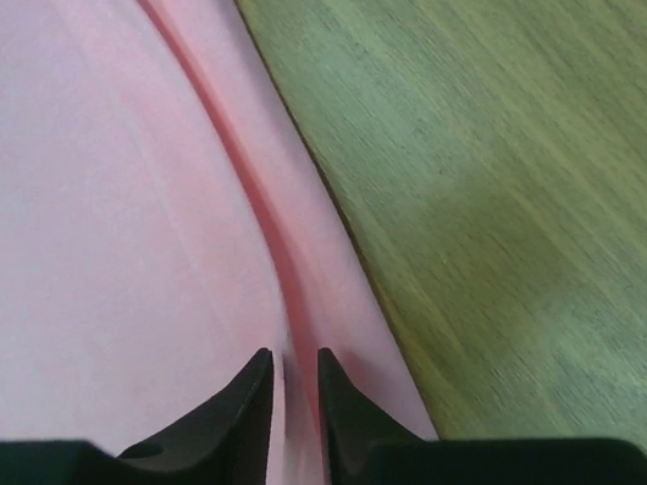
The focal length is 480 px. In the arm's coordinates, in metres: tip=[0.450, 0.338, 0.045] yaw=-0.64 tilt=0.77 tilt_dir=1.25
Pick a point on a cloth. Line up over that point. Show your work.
Cloth: at (131, 229)
Where the gripper would land: (309, 346)
Offset right in the picture ≈ -0.071 m
Offset up in the picture ≈ 0.040 m
Picture right, in the arm's axes = (cos(yaw), sin(yaw)) = (cos(-0.64), sin(-0.64)) = (0.802, -0.597)
Picture up, in the arm's axes = (-sin(yaw), cos(yaw)) = (0.597, 0.802)
Move = offset right × picture right + offset up × picture up = -0.071 × (0.802, -0.597) + 0.040 × (0.597, 0.802) = (-0.033, 0.074) m
Goal = tip + move = (0.450, 0.338) + (-0.033, 0.074) = (0.417, 0.412) m
Distance to move = √((-0.033)² + 0.074²) = 0.081 m
Lined up before the move (within 0.02 m)? 0.081 ≥ 0.02, so no
